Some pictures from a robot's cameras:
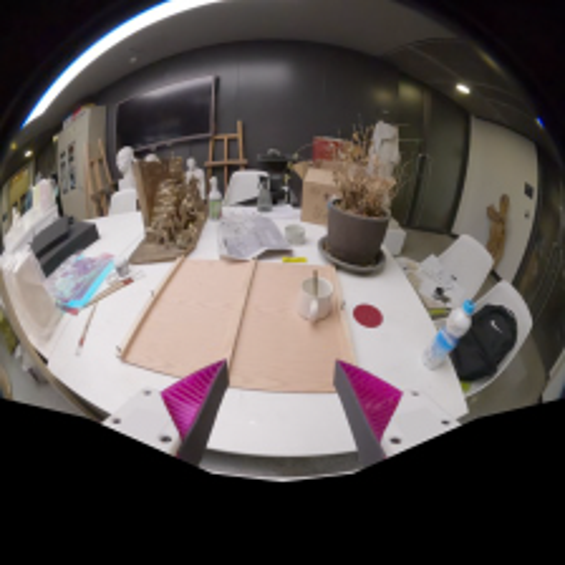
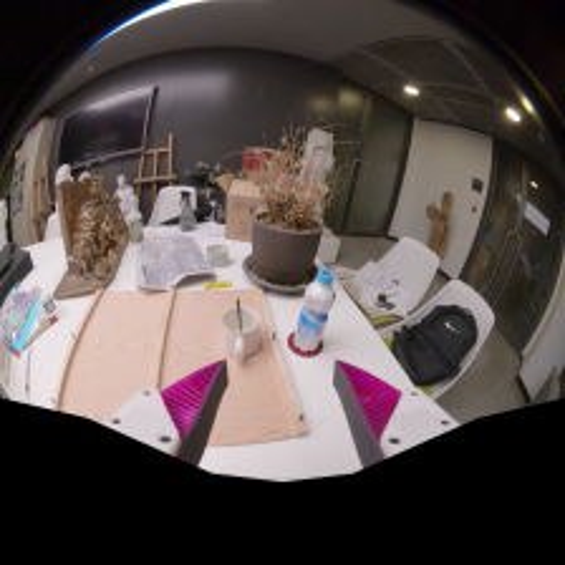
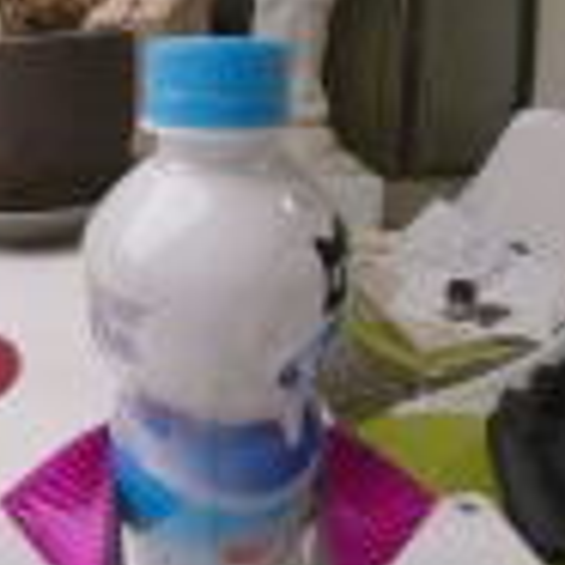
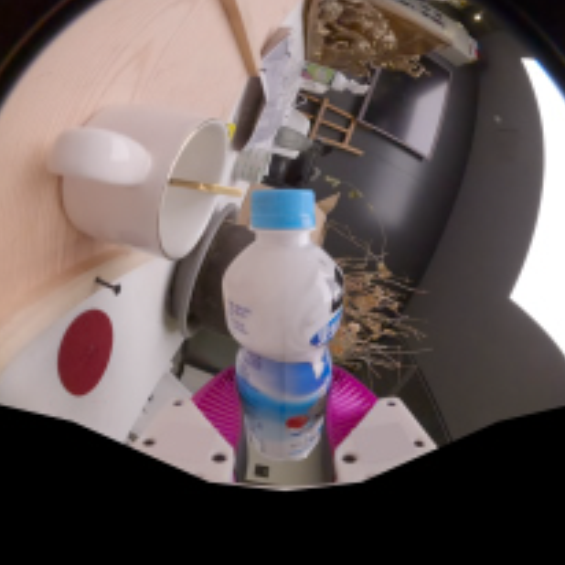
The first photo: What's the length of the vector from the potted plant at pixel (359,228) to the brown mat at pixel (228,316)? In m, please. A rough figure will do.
It's about 0.48 meters.
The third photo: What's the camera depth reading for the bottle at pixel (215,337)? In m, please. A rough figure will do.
The depth is 0.08 meters.
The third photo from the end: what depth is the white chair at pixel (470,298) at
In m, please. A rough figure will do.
The camera is 0.80 meters from the white chair at pixel (470,298).
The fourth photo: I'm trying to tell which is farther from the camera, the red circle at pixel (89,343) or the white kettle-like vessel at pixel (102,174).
the red circle
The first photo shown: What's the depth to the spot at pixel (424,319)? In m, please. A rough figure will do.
Close to 0.58 meters.
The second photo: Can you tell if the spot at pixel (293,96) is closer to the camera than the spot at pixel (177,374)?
no
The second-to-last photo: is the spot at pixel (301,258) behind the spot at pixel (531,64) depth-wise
no
